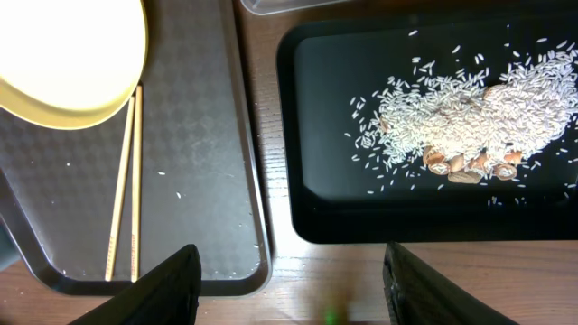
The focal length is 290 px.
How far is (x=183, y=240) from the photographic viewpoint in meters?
0.333

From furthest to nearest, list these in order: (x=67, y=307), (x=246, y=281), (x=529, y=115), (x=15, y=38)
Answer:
(x=67, y=307), (x=246, y=281), (x=15, y=38), (x=529, y=115)

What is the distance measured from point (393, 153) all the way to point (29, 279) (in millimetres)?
482

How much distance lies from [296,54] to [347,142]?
0.295 feet

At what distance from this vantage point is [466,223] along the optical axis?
0.912 feet

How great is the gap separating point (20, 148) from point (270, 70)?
28.0 cm

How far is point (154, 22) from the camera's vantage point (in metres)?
0.247

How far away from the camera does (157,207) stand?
319mm

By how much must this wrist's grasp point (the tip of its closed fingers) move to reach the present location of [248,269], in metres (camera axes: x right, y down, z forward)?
(-0.044, 0.092, 0.247)

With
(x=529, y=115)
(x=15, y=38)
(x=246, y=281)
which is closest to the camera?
(x=529, y=115)

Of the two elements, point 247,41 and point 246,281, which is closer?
point 247,41

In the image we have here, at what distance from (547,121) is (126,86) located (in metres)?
0.364

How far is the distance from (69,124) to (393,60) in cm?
30.0

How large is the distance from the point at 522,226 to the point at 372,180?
0.141m

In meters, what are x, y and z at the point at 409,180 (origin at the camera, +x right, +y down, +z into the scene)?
(0.118, 0.018, 0.279)

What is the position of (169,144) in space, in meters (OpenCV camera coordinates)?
(-0.116, -0.016, 0.290)

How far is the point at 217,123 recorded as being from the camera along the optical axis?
0.276m

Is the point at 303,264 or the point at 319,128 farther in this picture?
the point at 303,264

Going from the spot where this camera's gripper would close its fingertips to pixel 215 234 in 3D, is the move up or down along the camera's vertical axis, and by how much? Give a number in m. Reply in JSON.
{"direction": "down", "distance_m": 0.046}

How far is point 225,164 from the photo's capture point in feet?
0.959

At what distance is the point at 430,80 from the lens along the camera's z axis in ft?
0.800

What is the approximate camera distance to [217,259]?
1.114 feet

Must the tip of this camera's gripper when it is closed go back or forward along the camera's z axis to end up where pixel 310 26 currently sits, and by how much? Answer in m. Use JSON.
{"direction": "forward", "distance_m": 0.132}

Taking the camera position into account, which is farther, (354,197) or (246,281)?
(246,281)

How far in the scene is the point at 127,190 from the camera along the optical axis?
313mm

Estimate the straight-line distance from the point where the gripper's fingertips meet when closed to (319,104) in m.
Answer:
0.189

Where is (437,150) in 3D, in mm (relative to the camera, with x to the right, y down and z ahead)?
(136, -10, 263)
